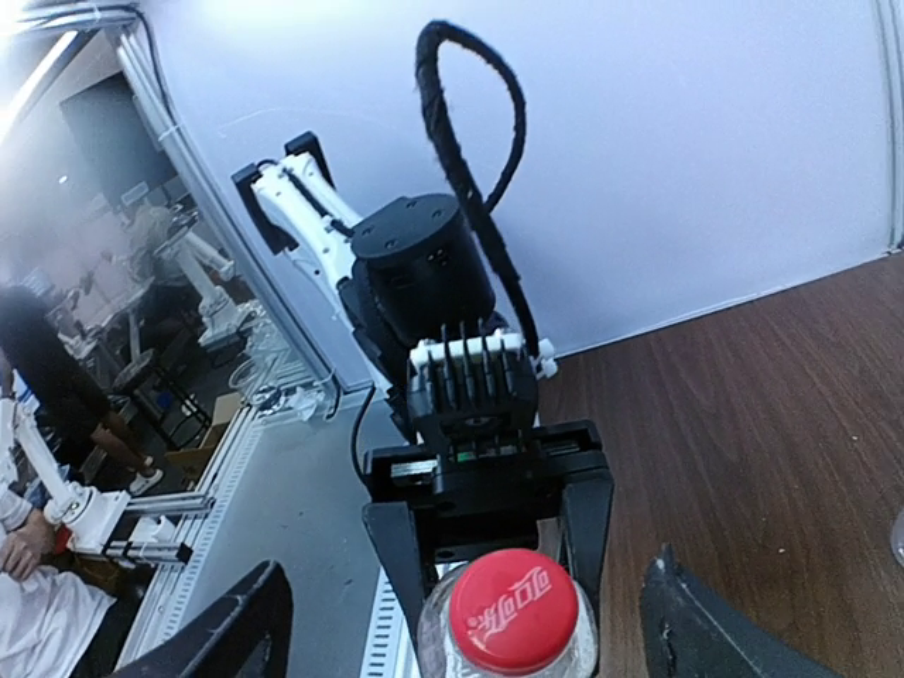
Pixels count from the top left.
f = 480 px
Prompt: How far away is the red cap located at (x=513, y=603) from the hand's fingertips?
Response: 1.0 cm.

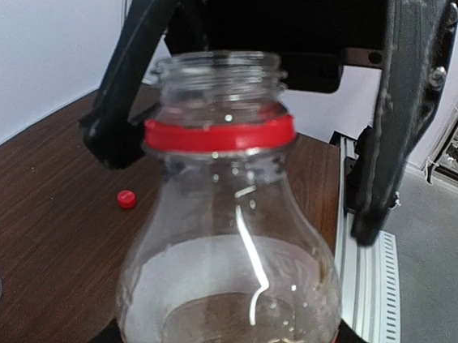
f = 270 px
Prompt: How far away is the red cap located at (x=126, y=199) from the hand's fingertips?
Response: 35.7 cm.

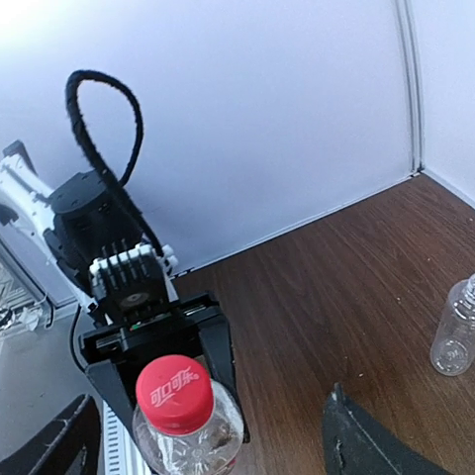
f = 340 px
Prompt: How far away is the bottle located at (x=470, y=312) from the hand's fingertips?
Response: 35.4 cm.

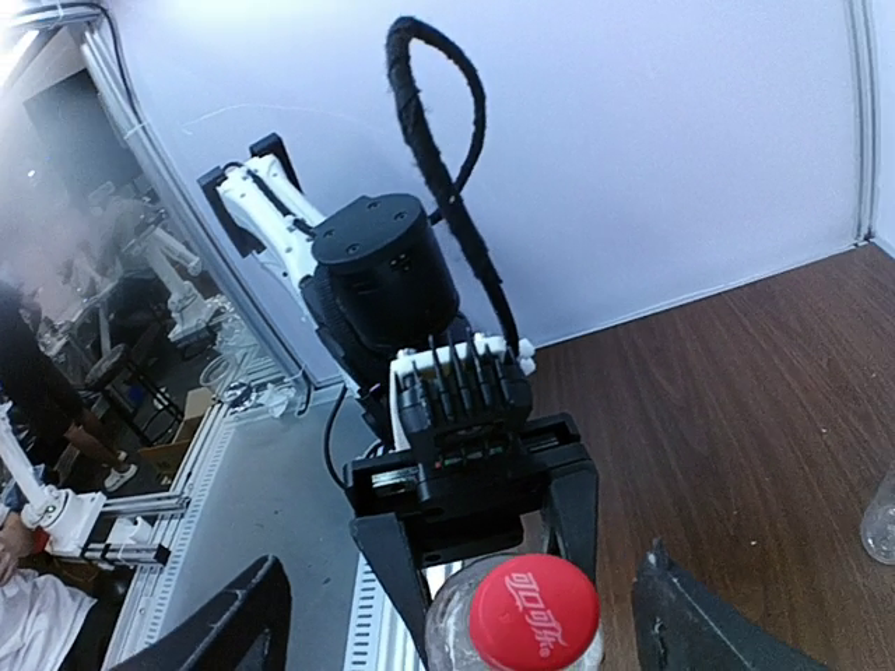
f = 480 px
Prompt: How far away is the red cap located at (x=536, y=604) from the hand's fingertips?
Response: 1.6 cm.

